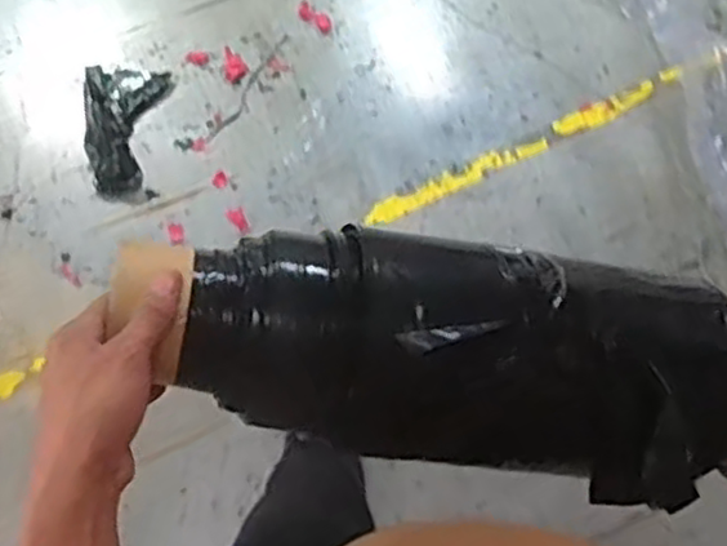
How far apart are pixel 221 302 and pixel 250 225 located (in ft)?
3.884

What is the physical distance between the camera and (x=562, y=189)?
185.0cm

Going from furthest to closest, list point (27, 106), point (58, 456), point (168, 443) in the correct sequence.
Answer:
point (27, 106) > point (168, 443) > point (58, 456)

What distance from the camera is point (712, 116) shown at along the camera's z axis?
74.13 inches

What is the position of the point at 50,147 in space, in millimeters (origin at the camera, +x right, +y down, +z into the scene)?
(-639, -256, 1744)

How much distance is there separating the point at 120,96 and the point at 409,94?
1.979 feet

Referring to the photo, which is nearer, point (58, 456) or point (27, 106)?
point (58, 456)

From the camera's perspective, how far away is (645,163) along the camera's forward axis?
72.88 inches

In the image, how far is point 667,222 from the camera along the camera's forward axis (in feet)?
5.996

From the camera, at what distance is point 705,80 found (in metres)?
1.888

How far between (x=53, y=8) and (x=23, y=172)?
0.392 meters

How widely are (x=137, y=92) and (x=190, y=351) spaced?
1.318 m

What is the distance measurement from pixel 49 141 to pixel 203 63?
1.164 ft

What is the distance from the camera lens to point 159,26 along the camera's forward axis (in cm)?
185.6

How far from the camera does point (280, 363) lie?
0.568 metres

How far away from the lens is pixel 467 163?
184.1 centimetres

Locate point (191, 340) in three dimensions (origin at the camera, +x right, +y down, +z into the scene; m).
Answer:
(-0.112, 0.043, 0.559)

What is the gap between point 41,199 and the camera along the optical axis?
5.606ft

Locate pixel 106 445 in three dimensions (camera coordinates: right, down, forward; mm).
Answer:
(-144, 97, 478)

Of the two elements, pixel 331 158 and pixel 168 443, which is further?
pixel 331 158

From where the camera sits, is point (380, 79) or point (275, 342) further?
point (380, 79)

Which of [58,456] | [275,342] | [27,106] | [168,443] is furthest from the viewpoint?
[27,106]

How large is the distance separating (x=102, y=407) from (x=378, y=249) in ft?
0.692
